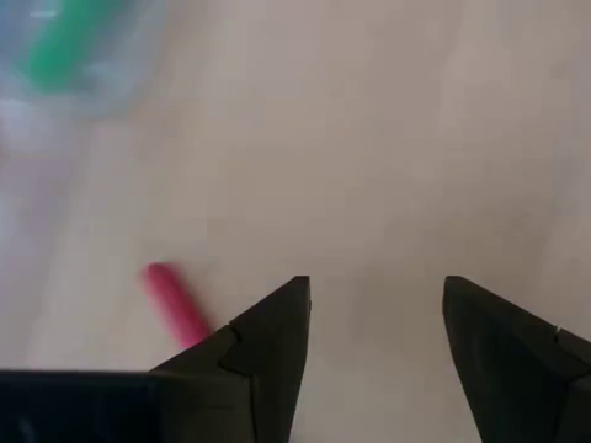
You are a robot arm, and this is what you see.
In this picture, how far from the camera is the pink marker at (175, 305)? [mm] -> about 163 mm
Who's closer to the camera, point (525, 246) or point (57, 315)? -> point (525, 246)
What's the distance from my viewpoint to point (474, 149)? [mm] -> about 131 mm
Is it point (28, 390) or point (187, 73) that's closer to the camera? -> point (28, 390)
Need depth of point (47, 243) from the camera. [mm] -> about 191 mm
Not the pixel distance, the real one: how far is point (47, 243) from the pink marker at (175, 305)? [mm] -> about 75 mm
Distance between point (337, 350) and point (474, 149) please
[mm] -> about 86 mm
